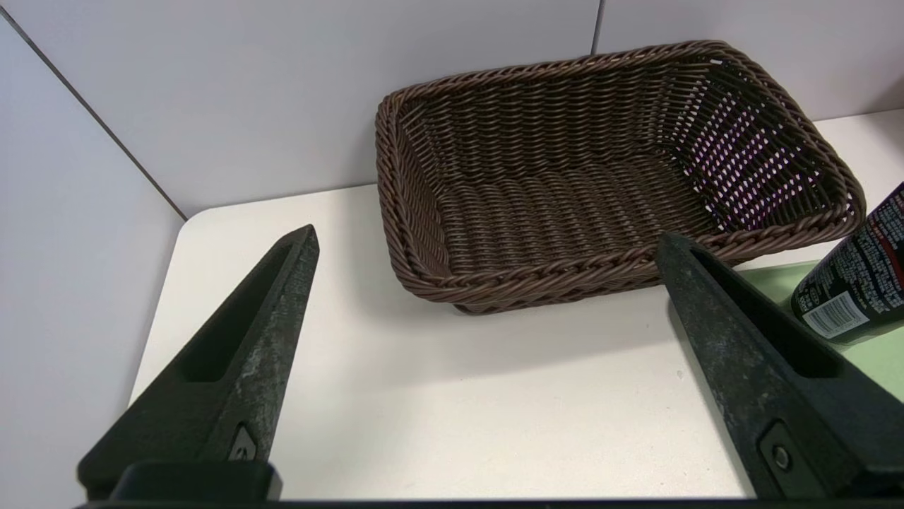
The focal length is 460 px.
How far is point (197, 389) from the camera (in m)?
0.07
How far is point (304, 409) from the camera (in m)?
0.33
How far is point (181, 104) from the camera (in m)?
0.37
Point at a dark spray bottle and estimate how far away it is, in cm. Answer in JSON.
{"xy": [855, 282], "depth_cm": 26.6}
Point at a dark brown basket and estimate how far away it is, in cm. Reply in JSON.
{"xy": [600, 177], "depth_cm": 41.8}
